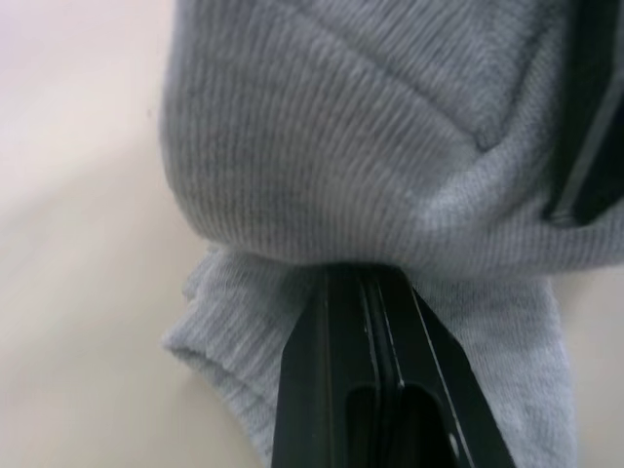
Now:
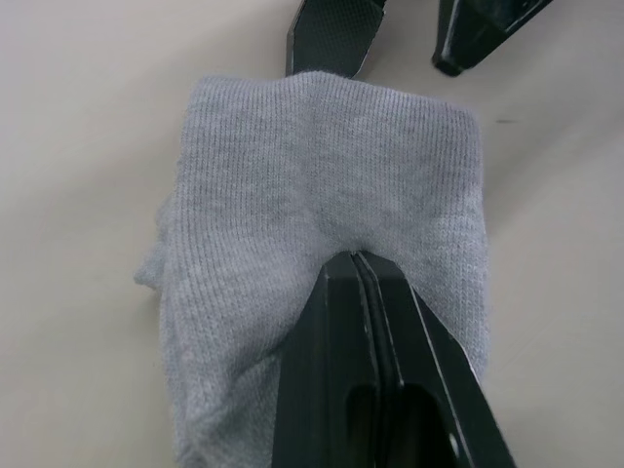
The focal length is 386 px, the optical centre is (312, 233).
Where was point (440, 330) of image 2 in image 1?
on the gripper
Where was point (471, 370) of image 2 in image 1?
on the gripper
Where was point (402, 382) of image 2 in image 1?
on the gripper
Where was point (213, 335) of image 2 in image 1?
moved
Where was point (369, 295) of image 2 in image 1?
on the gripper
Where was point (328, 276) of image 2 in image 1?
on the gripper
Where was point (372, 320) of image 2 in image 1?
on the gripper
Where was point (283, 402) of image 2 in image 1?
on the gripper
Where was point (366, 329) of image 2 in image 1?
on the gripper
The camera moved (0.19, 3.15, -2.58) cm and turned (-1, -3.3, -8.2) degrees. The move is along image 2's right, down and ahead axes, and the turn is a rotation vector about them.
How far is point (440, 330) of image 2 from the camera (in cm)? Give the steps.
Same point in image 1: it moves with the camera, so can't triangulate
Depth ~ 6.7 cm
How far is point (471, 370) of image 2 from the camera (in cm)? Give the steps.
Same point in image 1: it moves with the camera, so can't triangulate
Depth ~ 6.0 cm
